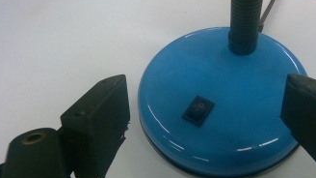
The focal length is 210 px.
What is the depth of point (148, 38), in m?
0.245
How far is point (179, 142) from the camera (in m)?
0.141
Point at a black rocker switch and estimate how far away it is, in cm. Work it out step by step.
Position in the image: (198, 109)
Edge pixels: (190, 122), (205, 98)
Apparent size = sqrt((205 - 190)^2 + (122 - 98)^2) = 28 px
Actual size: about 2.1 cm
Depth = focal length * actual size / apparent size = 210 * 2.1 / 28 = 15.8 cm
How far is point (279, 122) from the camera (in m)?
0.141
